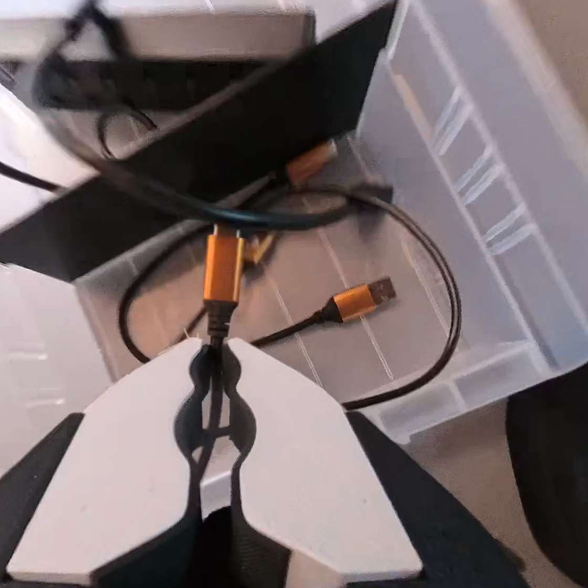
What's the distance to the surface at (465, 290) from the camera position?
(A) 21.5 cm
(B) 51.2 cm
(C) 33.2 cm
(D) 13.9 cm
A
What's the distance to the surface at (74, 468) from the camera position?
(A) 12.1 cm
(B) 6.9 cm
B
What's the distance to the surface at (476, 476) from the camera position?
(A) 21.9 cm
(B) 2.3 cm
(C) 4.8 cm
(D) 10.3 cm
A
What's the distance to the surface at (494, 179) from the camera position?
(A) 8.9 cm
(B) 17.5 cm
B
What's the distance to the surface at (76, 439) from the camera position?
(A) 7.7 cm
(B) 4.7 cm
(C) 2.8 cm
A
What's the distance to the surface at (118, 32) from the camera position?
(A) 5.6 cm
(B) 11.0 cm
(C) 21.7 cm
C
